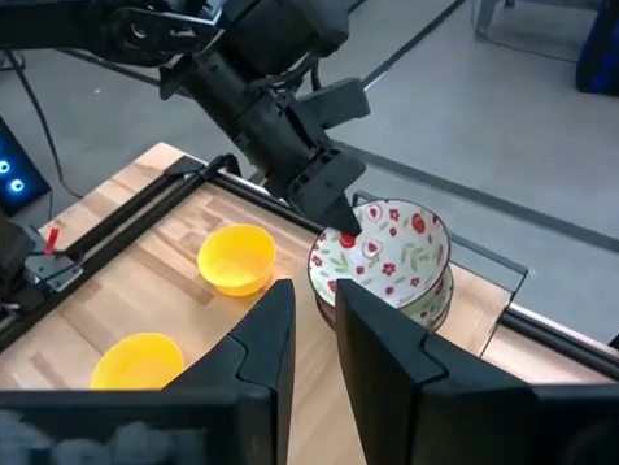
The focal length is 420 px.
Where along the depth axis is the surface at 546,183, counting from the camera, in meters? Roughly 2.039 m from the viewpoint.
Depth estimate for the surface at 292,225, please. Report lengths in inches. It's about 28.6 in away.
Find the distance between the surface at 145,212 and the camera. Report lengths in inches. It's 30.1 in away.
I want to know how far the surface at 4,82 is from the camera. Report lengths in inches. It's 124.4 in away.
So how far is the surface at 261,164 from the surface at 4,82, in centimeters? About 385.3 cm, straight-line.
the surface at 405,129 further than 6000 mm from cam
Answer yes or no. no
